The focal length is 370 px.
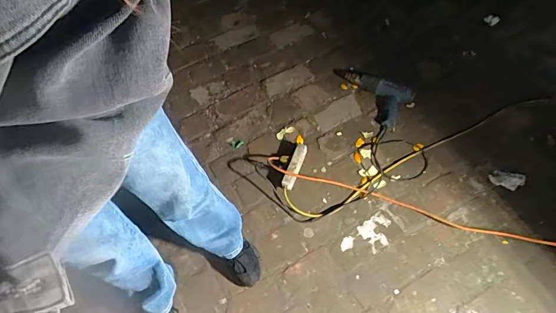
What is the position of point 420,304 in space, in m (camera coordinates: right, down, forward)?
(0.422, 0.437, 1.101)

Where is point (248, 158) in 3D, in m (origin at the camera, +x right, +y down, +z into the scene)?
(-0.105, 0.007, 1.345)

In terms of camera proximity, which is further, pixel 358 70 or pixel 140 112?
pixel 358 70

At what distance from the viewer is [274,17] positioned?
64.40 inches

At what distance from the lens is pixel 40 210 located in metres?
0.247

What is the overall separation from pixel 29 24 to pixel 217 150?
120.8cm

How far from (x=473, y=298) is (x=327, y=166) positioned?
60.0 cm

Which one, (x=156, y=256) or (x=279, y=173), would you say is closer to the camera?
(x=156, y=256)

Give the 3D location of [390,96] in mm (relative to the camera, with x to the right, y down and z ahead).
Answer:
(389, -210, 1293)

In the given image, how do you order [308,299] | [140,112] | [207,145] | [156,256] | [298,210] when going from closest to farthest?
[140,112] → [156,256] → [308,299] → [298,210] → [207,145]

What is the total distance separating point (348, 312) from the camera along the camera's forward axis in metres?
1.116

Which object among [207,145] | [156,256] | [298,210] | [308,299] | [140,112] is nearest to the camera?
[140,112]

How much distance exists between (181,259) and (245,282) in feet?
0.751

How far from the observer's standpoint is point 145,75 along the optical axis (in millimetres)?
249

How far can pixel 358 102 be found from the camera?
4.504ft

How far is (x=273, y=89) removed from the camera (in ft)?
4.762

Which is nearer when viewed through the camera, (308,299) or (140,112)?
(140,112)

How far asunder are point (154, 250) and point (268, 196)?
44.4cm

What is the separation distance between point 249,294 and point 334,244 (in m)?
0.313

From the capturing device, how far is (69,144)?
245mm

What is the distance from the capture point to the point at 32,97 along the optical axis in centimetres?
21.5

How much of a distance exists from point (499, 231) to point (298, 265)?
64.3 centimetres

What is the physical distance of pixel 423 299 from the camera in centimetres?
110.9
